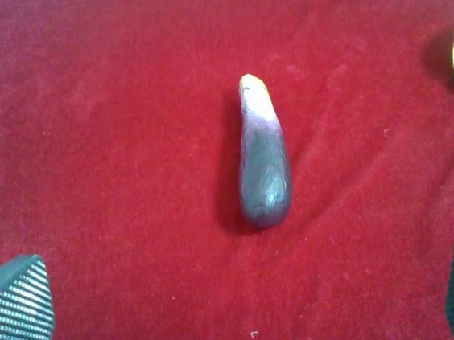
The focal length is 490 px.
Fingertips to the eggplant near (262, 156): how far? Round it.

Distance is 27 cm.

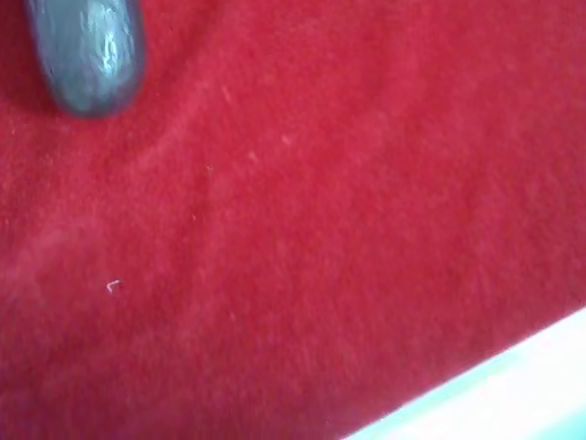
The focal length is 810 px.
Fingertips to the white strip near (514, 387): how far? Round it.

Distance is 30 cm.

